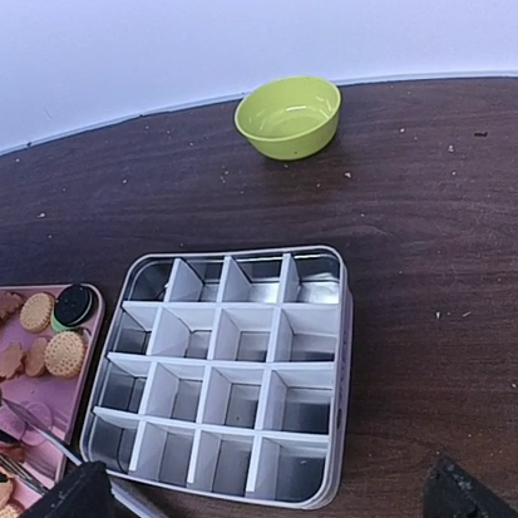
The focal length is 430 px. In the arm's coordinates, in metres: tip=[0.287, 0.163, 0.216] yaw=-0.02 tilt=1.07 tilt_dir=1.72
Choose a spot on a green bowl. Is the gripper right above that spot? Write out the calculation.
Green bowl: pixel (315, 132)
Spot straight below the gripper: (351, 510)
Error right in the picture ≈ 0.011 m (measured parallel to the ground, though from here the point appears left of the landing spot)
Error up in the picture ≈ 0.319 m
Picture right, in the arm's axes = (cos(yaw), sin(yaw)) = (cos(-0.02), sin(-0.02)) = (1.000, -0.020)
Picture up, in the arm's axes = (-sin(yaw), cos(yaw)) = (0.020, 1.000)
Move = error right × picture right + error up × picture up = 0.011 × (1.000, -0.020) + 0.319 × (0.020, 1.000) = (0.017, 0.319) m
New position = tip + move = (0.287, 0.163) + (0.017, 0.319) = (0.304, 0.482) m
Length of the move = √(0.017² + 0.319²) = 0.319 m
Lined up (within 0.02 m)? 0.319 ≥ 0.02, so no
